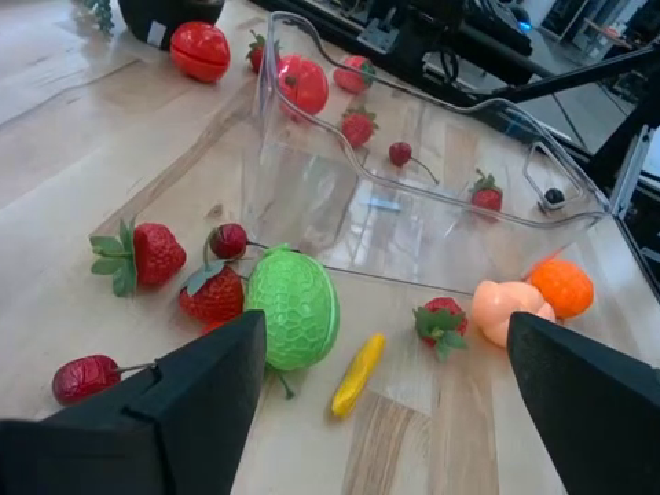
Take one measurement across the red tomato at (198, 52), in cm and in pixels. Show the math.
Physical size ~ 4.4 cm
Endpoints: (171, 52), (228, 52)
Size in pixels = 228 - 171 = 57 px
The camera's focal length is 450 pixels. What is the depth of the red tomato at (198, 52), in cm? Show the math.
Depth = focal length * physical size / size in pixels = 450 * 4.4 / 57 = 34.7 cm
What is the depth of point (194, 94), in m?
0.329
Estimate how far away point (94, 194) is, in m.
0.236
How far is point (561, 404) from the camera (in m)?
0.084
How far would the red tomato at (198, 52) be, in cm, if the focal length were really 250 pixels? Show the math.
Depth = focal length * physical size / size in pixels = 250 * 4.4 / 57 = 19.3 cm
